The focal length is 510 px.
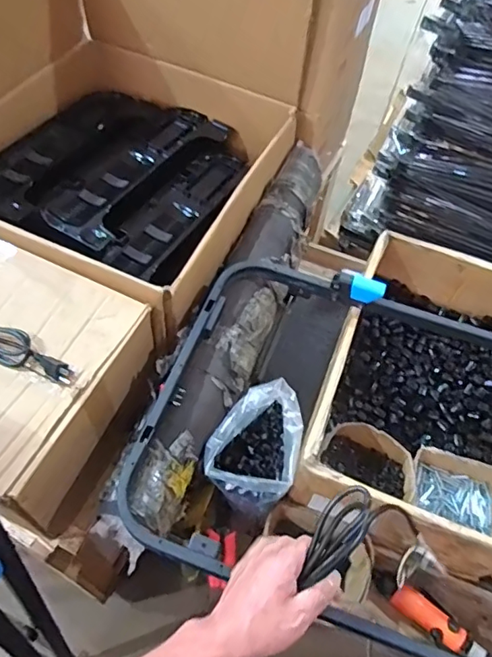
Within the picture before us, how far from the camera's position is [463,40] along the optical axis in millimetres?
1322

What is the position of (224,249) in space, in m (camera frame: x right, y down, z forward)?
(-0.040, -0.149, 0.963)

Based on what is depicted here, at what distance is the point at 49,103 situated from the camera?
1.108 meters

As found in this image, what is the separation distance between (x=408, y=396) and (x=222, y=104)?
78.1 cm

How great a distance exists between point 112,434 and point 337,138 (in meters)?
1.009

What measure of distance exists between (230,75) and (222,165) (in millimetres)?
201

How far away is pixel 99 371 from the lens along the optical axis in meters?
0.734

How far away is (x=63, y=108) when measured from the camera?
1.127 metres

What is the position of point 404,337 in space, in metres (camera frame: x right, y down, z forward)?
(0.327, 0.019, 1.058)

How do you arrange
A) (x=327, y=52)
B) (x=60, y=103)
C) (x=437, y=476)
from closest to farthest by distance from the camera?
(x=437, y=476)
(x=327, y=52)
(x=60, y=103)

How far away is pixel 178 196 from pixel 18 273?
0.398 meters

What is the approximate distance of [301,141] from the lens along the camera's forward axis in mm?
1140

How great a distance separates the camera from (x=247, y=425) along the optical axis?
827 mm

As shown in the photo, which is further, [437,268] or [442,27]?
[442,27]

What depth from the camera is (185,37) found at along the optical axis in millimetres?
1129

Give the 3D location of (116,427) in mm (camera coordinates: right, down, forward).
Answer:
(-213, 163, 839)

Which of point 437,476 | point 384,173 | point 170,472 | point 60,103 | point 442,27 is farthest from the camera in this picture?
point 384,173

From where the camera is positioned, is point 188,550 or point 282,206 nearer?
point 188,550

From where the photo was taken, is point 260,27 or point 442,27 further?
point 442,27

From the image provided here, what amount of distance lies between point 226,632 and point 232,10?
108.0cm

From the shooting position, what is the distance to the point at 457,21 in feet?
4.298

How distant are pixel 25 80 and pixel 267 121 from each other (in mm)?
514

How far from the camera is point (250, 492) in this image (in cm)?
79.1
